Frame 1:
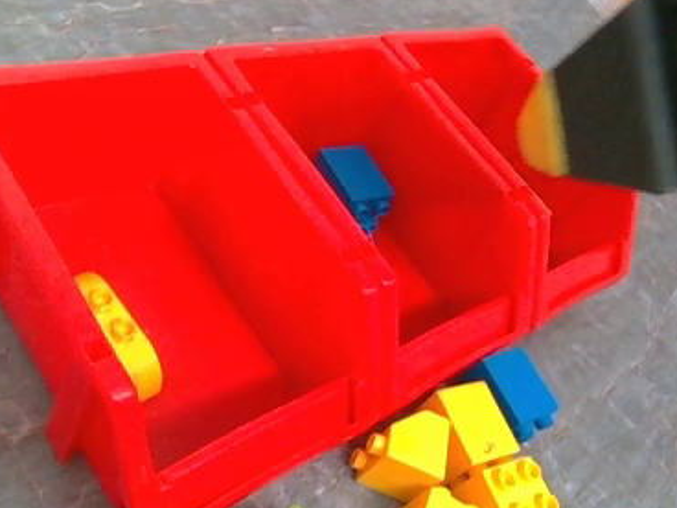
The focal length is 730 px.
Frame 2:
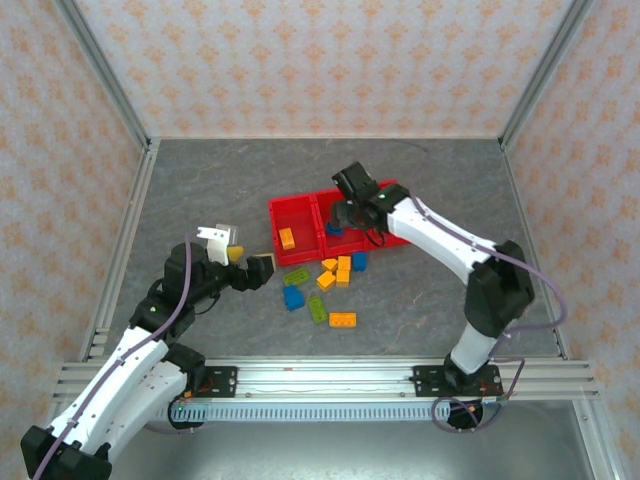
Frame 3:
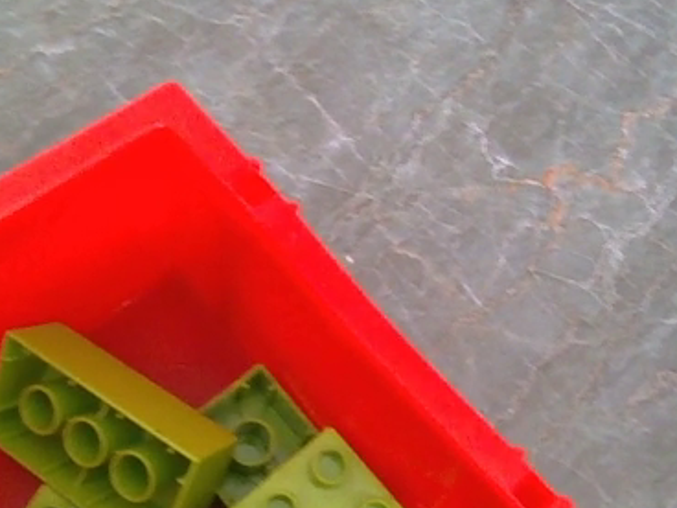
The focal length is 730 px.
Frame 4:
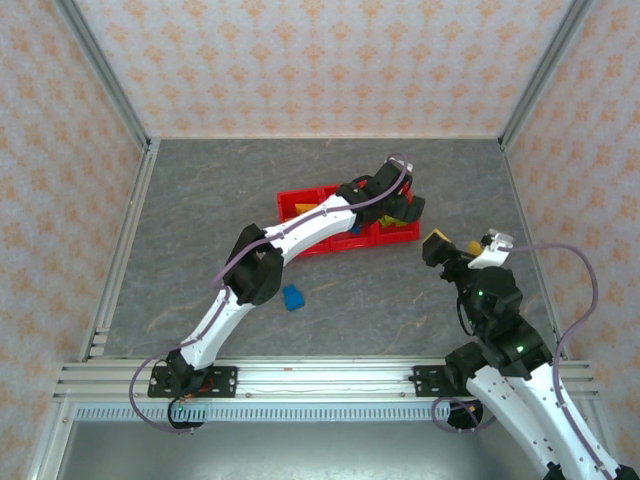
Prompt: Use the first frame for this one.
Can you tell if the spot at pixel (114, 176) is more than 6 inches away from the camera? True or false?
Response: true

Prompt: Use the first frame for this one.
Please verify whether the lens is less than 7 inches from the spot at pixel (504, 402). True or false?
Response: false

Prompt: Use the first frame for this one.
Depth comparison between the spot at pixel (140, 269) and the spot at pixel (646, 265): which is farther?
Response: The spot at pixel (646, 265) is the farther one.

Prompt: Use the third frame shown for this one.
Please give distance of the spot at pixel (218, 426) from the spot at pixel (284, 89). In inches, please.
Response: I get 5.5 inches.

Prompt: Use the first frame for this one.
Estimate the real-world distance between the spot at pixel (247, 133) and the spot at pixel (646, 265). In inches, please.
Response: 14.4 inches

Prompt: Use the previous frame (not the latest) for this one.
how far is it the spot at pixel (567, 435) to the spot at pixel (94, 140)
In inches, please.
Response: That's roughly 6.7 inches.

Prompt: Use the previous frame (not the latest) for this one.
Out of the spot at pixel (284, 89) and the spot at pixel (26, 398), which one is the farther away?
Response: Probably the spot at pixel (284, 89).

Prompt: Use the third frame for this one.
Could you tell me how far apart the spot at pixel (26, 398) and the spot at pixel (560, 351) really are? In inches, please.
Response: My estimate is 6.7 inches.

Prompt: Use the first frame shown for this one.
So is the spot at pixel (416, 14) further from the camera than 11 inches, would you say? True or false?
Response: true

